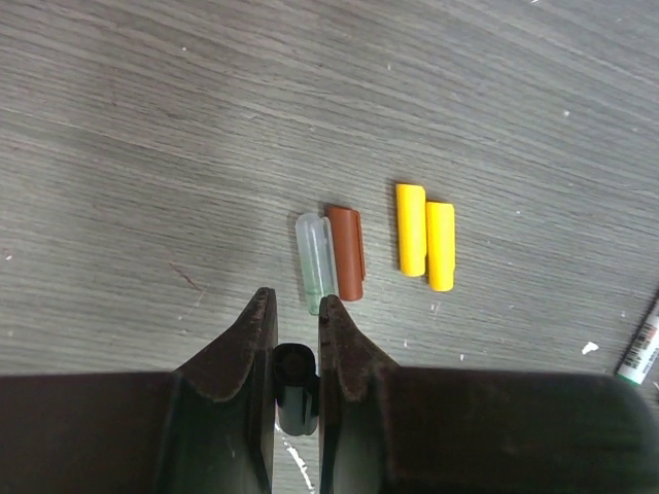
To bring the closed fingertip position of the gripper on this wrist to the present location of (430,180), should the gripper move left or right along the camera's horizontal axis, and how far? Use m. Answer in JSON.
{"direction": "right", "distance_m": 0.058}

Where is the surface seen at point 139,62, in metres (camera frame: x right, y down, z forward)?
(-0.071, -0.069, 0.161)

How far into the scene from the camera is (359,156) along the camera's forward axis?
0.19 meters

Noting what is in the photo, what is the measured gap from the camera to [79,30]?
15.3cm

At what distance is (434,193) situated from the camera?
8.22 inches

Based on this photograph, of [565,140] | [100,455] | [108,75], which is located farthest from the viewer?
[565,140]

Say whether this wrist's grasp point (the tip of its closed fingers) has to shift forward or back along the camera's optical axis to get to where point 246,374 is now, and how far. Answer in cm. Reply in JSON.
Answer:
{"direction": "back", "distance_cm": 7.0}

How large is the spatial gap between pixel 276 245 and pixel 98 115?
85 mm

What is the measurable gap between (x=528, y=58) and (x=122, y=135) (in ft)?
0.60

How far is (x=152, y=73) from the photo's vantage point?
0.536 ft

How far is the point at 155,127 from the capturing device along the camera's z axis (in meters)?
0.17

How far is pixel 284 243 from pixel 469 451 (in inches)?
6.44

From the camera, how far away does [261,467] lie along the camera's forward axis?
0.281 ft

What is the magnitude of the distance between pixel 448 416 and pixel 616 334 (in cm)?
27.8

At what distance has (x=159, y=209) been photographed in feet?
0.57

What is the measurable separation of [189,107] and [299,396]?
0.381ft

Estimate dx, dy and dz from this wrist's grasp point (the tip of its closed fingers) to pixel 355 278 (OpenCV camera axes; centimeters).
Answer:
(2.3, -0.5, 4.7)

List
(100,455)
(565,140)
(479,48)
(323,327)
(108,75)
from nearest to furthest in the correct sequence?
(100,455)
(323,327)
(108,75)
(479,48)
(565,140)

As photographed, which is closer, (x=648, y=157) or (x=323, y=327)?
(x=323, y=327)

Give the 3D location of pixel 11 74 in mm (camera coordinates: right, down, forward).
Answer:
(-112, -61, 149)

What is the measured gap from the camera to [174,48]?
16.4cm

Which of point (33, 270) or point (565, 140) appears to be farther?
point (565, 140)

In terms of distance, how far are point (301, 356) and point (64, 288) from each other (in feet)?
0.35

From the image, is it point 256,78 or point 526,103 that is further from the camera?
point 526,103

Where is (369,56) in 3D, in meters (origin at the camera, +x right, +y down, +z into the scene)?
(0.016, -0.080, 0.187)

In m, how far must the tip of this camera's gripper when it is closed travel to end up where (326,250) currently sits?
0.05

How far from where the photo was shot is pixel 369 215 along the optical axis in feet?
0.66
